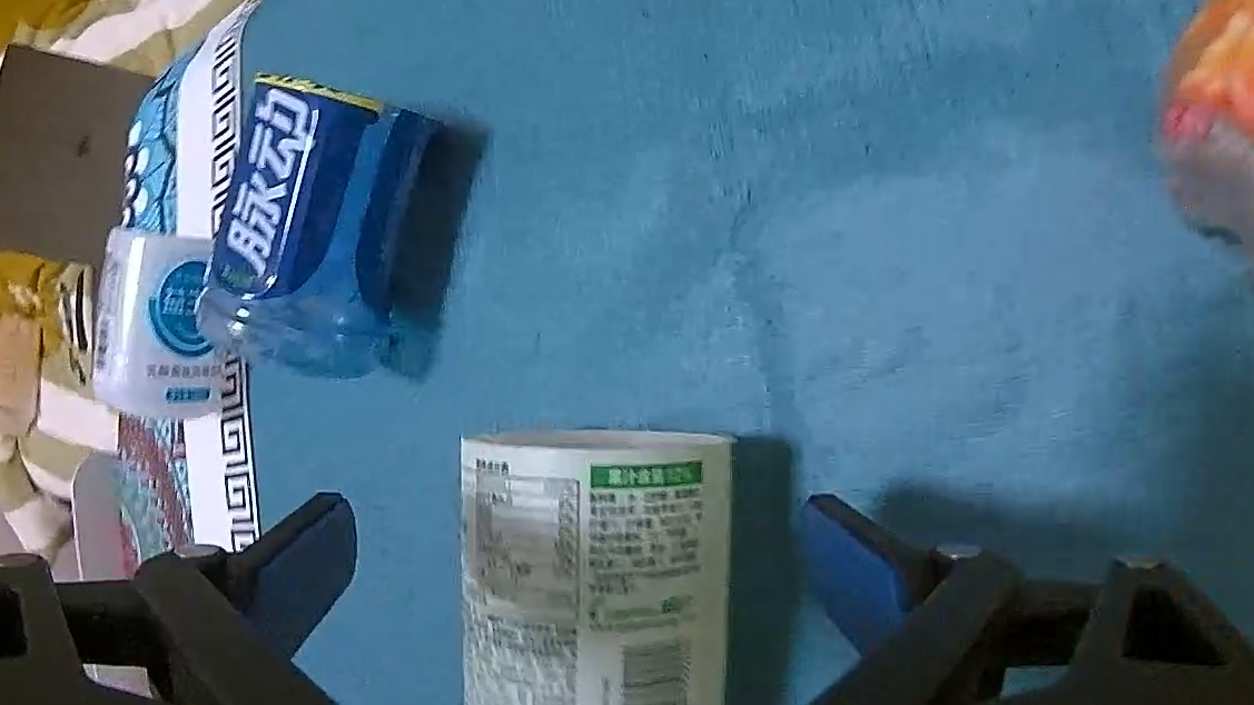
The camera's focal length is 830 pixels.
From end to end, how long is the blue bottle, in meters? Digits only. 0.081
the depth at the blue bottle, in meters? Digits only. 0.227
